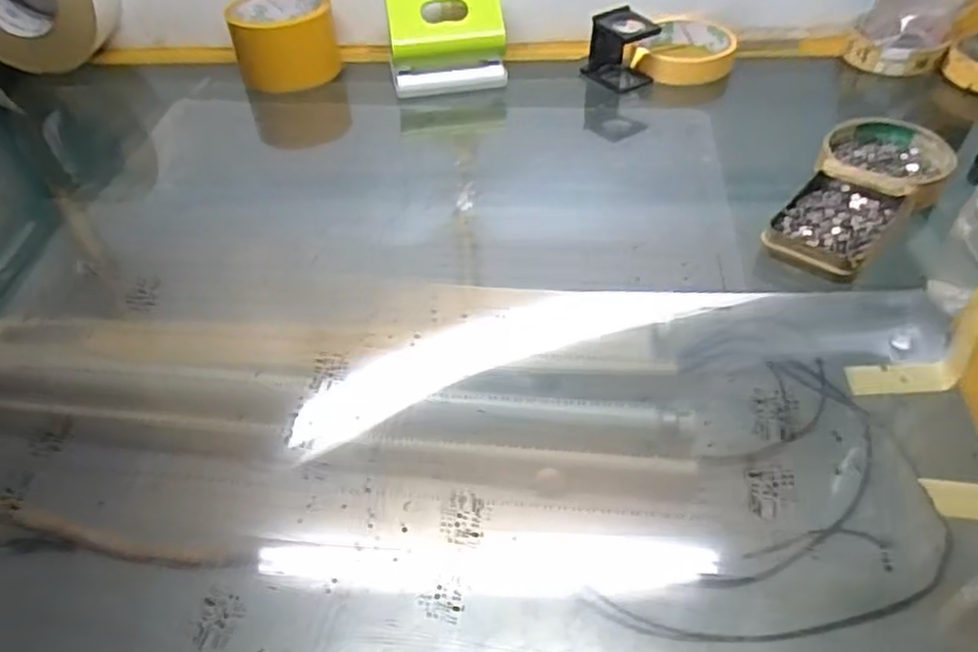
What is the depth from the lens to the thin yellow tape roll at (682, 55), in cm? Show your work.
Edge pixels: (626, 51), (737, 51)
Physical size across the line of sight ≈ 9.9 cm
Size in pixels = 737 - 626 = 111 px
Focal length ≈ 690 px
Distance from the camera = focal length × physical size / size in pixels = 690 × 9.9 / 111 = 61.5 cm
